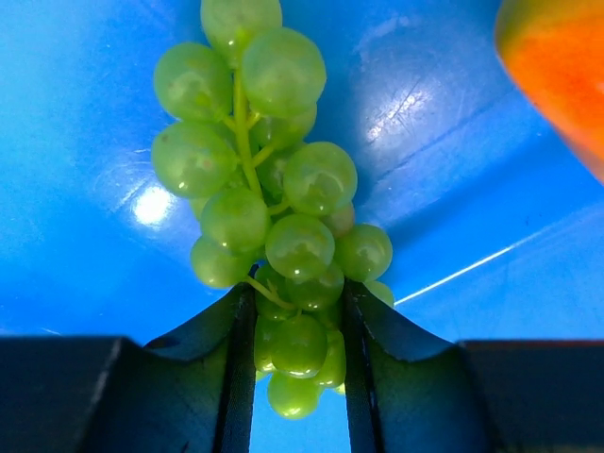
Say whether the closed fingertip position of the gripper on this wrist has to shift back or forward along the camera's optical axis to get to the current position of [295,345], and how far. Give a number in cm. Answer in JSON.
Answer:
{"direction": "back", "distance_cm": 3.6}

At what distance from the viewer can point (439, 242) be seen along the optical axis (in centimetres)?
14.6

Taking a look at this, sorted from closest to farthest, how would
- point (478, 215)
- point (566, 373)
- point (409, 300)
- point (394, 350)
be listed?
point (566, 373) → point (394, 350) → point (478, 215) → point (409, 300)

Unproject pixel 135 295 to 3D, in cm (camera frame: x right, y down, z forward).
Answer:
(-7.5, 3.2, 16.7)

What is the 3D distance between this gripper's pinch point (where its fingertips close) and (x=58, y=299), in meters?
0.112

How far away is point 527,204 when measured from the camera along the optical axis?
134mm

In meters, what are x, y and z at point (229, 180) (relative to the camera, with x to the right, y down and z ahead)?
(-0.021, -0.013, 0.106)

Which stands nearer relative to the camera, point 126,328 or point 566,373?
point 566,373

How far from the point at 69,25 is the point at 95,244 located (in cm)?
8.1

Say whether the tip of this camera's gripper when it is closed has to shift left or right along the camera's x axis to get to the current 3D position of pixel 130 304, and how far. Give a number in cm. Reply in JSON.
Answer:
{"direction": "left", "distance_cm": 7.7}

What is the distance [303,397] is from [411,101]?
0.102m

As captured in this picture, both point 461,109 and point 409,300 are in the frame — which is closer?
point 461,109

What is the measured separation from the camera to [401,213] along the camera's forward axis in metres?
0.138

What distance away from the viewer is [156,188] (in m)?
0.128

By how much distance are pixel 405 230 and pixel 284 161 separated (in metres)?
0.061

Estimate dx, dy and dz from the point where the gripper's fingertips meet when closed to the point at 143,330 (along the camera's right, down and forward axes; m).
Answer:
(-0.077, 0.035, 0.035)

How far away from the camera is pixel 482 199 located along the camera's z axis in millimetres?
133

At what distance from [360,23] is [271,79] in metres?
0.032

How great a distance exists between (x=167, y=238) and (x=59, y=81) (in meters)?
0.062

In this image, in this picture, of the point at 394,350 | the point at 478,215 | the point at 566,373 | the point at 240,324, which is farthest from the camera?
the point at 478,215

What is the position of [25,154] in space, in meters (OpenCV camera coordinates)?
(-0.089, -0.023, 0.119)

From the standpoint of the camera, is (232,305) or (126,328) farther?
(126,328)

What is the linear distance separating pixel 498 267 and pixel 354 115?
0.292 feet

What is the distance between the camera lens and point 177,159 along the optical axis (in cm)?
9.3

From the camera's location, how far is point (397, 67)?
104mm

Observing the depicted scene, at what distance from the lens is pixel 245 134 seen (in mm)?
101

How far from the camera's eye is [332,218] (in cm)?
12.0
